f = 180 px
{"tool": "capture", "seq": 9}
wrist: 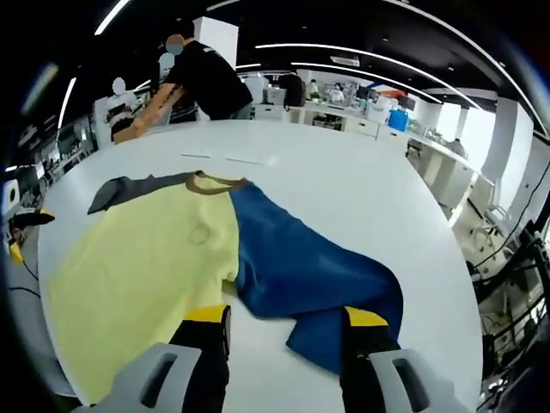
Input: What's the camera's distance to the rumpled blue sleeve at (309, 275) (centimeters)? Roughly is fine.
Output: 18 cm or so.
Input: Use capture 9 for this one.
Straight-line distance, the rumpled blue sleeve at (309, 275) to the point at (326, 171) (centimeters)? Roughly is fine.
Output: That's roughly 29 cm.
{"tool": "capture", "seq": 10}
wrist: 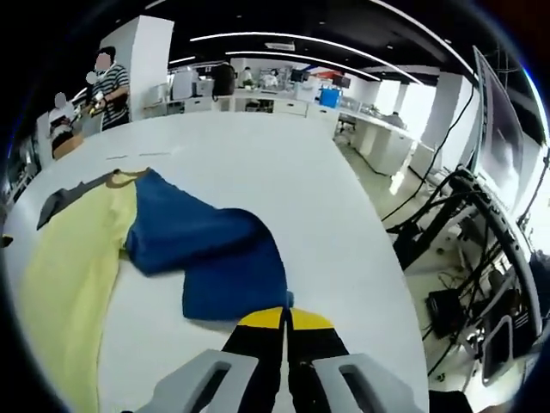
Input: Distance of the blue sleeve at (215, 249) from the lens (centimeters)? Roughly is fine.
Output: Somewhere near 18 cm.
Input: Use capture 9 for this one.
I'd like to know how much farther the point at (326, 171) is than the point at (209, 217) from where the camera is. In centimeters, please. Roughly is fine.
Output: It's 16 cm farther away.
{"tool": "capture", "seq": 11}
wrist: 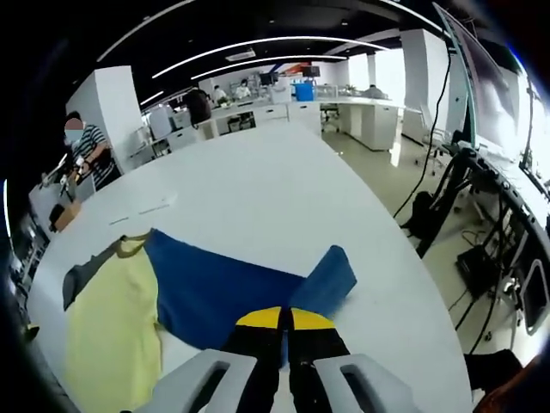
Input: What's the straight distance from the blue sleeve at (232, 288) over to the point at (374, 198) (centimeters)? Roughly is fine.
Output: That's roughly 29 cm.
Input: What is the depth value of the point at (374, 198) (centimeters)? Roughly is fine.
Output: 31 cm.
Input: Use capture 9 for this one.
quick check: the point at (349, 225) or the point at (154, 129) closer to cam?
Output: The point at (349, 225), I think.
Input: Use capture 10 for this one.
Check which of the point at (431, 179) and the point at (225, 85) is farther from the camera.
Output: Probably the point at (431, 179).
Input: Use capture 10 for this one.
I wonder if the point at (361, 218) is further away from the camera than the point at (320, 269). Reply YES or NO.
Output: YES
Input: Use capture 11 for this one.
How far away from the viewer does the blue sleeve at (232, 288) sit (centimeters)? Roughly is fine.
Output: Around 21 cm.
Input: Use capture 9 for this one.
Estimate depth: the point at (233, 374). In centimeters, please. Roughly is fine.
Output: Somewhere near 11 cm.
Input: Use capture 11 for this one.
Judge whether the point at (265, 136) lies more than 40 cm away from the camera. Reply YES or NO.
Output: YES
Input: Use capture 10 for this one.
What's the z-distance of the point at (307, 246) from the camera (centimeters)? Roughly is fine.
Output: The point at (307, 246) sits about 22 cm away.
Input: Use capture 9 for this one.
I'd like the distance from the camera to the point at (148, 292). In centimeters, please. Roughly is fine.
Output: About 15 cm.
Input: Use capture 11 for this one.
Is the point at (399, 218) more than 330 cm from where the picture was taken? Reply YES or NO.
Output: NO
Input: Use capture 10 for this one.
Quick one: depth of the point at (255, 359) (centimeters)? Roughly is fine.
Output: The camera is 5 cm from the point at (255, 359).
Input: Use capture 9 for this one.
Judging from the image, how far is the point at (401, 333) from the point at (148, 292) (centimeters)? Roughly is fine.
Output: 27 cm or so.
